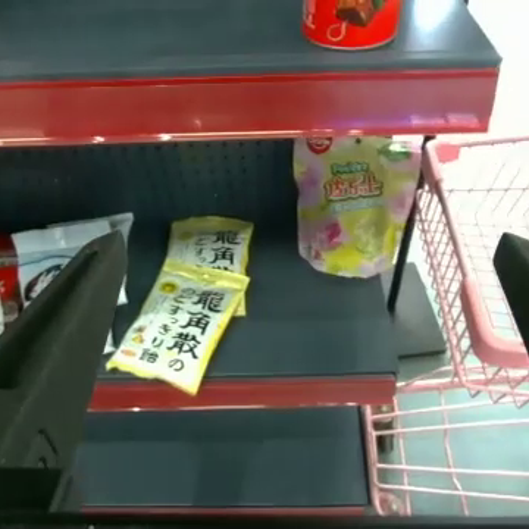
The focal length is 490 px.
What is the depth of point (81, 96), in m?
0.319
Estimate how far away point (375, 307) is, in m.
0.691
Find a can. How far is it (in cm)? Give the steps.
Position in the image: (347, 24)
Endpoints: (303, 24), (397, 24)
Span in pixels = 397 - 303 = 94 px
Physical span ≈ 6.1 cm
Depth = focal length · physical span / span in pixels = 490 · 6.1 / 94 = 31.8 cm
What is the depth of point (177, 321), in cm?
65.5
